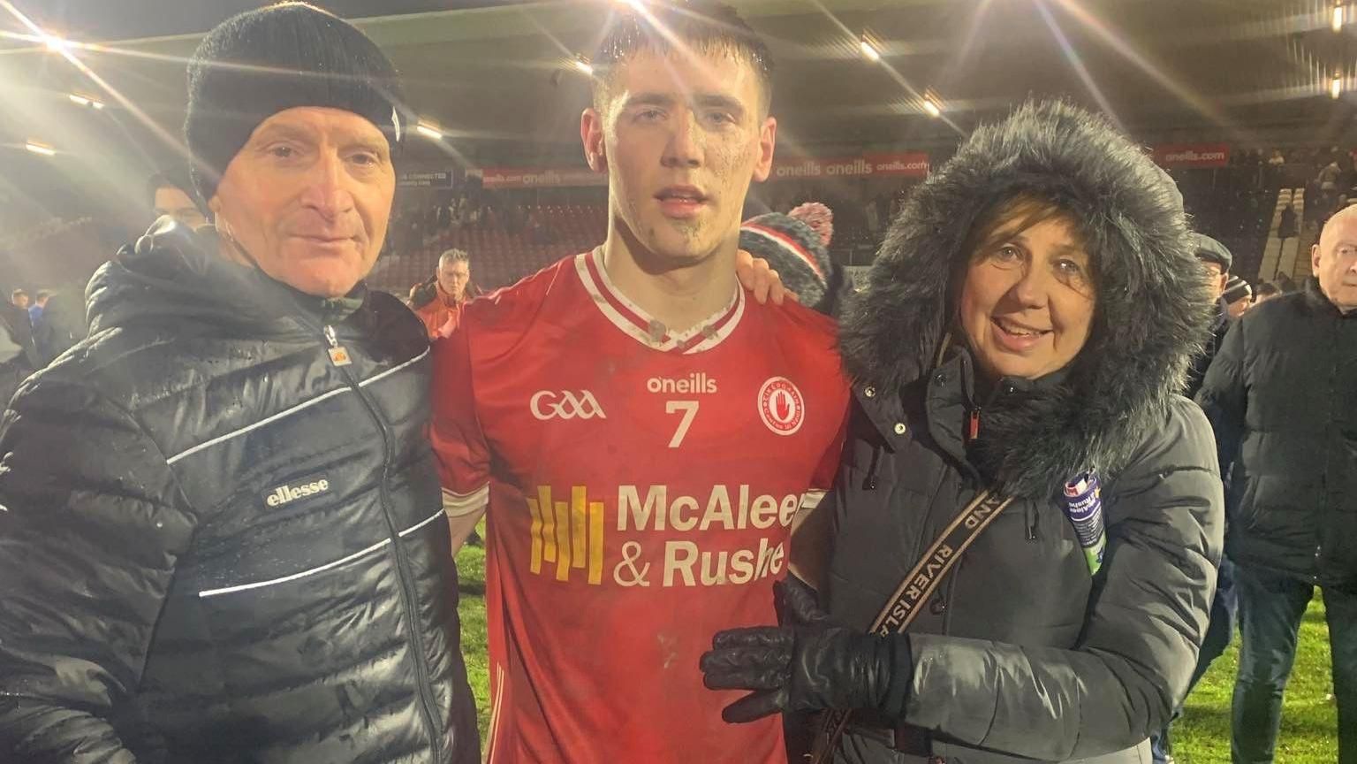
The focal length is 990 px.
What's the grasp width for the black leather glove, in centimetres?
Maybe 11.7 cm.

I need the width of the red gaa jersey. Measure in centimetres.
Something like 57.1 cm.

